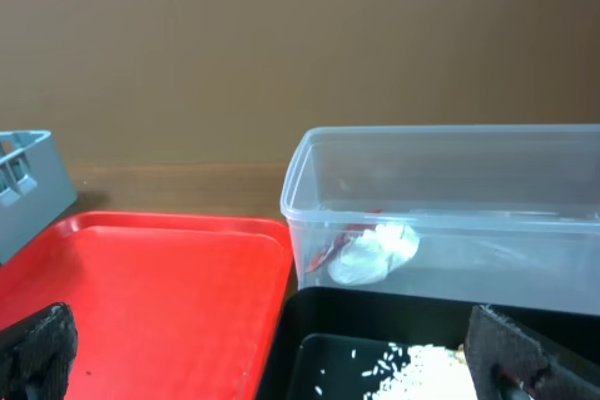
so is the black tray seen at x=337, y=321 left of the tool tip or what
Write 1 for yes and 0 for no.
0
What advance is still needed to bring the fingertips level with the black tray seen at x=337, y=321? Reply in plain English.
In the gripper's forward direction, the gap from the tips to the black tray seen at x=337, y=321 measures 16.8 centimeters.
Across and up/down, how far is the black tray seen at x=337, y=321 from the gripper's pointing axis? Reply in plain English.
The in-plane displacement from the gripper axis to the black tray seen at x=337, y=321 amounts to 5.1 centimeters right and 16.4 centimeters down.
